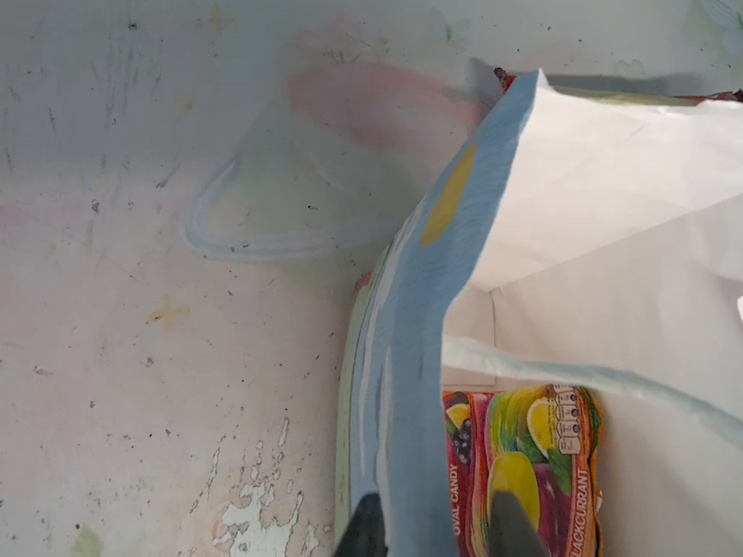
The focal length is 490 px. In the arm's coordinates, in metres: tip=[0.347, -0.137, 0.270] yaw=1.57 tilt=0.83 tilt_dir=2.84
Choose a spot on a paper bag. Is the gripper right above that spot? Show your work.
Paper bag: at (677, 241)
Going straight down, the gripper lands at: (435, 500)
Offset right in the picture ≈ 0.141 m
Offset up in the picture ≈ 0.080 m
Picture right, in the arm's axes = (cos(yaw), sin(yaw)) = (cos(1.57), sin(1.57)) = (0.001, 1.000)
Picture up, in the arm's axes = (-sin(yaw), cos(yaw)) = (-1.000, 0.001)
Move = offset right × picture right + offset up × picture up = 0.141 × (0.001, 1.000) + 0.080 × (-1.000, 0.001) = (-0.080, 0.141) m
Goal = tip + move = (0.347, -0.137) + (-0.080, 0.141) = (0.267, 0.004) m
Length of the move = √((-0.080)² + 0.141²) = 0.162 m
Lined up (within 0.02 m)? 0.162 ≥ 0.02, so no
